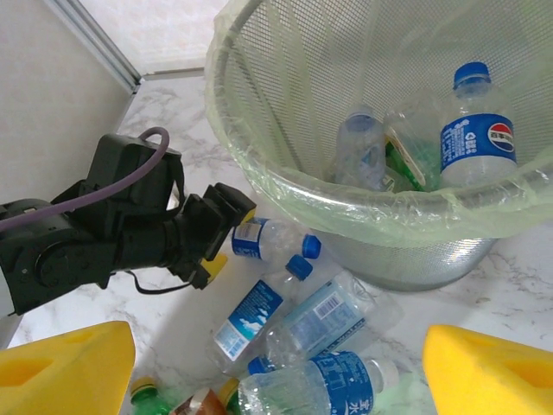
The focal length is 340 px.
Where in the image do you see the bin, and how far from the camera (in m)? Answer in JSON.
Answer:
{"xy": [285, 185], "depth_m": 0.185}

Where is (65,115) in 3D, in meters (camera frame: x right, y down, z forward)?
(-0.440, -0.198, 0.702)

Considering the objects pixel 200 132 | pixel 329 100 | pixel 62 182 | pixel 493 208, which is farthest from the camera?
pixel 62 182

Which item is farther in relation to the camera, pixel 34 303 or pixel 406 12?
pixel 406 12

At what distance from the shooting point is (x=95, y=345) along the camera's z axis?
0.08m

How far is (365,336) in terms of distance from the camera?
15.60 inches

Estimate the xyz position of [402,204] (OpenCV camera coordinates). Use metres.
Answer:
(0.059, -0.003, 0.159)

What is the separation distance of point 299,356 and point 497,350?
316 mm

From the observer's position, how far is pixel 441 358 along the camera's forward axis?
8.4 cm

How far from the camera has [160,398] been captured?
429 mm

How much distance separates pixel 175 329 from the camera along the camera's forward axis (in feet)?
1.57

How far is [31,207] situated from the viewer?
27.0cm

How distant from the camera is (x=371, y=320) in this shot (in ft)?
1.32

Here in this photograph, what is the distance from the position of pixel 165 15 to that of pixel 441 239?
69.0cm

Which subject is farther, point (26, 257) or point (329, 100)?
point (329, 100)

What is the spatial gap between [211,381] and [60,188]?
52.7 centimetres

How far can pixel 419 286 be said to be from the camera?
1.224 ft

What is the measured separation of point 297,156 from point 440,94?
0.586 ft
